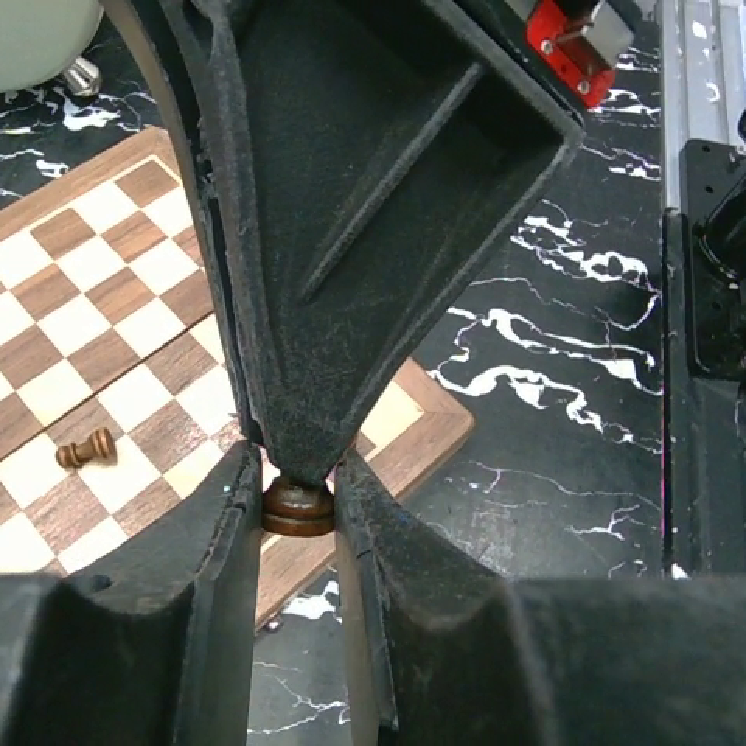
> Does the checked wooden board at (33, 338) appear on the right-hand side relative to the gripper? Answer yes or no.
No.
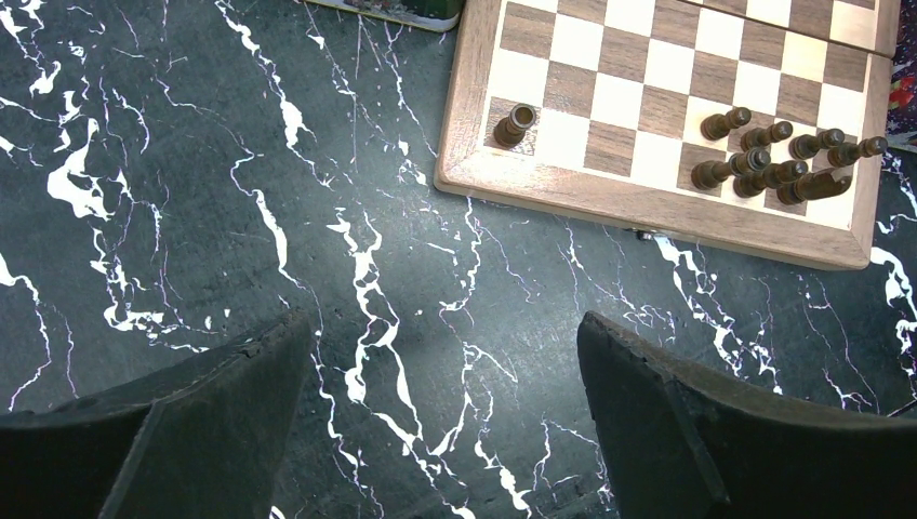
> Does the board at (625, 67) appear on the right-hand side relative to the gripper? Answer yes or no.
Yes.
